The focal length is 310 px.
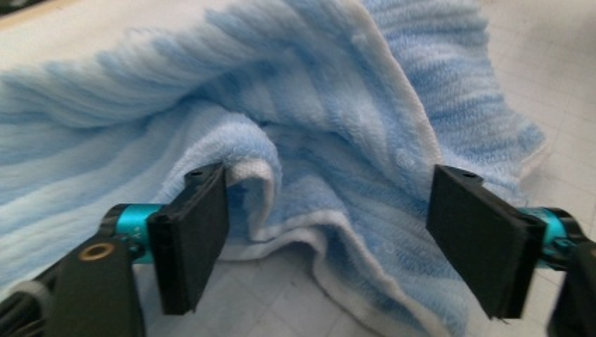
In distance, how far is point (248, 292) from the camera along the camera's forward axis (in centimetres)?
12.2

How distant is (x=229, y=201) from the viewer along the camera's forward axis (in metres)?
0.110

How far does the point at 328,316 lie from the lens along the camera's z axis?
116mm

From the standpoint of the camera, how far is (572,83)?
0.662 ft

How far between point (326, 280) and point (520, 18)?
10.92 inches

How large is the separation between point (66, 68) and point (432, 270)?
0.453 ft

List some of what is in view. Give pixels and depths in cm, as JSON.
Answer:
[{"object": "towel", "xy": [316, 127], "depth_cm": 12.0}]

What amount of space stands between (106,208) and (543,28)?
1.073 feet

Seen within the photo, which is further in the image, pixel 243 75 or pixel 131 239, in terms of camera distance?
pixel 243 75

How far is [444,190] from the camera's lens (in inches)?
3.36

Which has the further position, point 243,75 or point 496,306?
point 243,75

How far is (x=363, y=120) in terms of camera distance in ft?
0.363

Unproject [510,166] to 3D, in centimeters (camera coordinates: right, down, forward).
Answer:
(6.9, -0.1, 9.8)

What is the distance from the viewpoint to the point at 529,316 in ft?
0.357

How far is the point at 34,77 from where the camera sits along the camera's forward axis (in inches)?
4.05

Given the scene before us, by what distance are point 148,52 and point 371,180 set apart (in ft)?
0.287

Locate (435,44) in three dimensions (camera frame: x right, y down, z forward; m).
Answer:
(0.055, -0.050, 0.123)

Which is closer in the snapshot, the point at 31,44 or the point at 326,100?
the point at 326,100
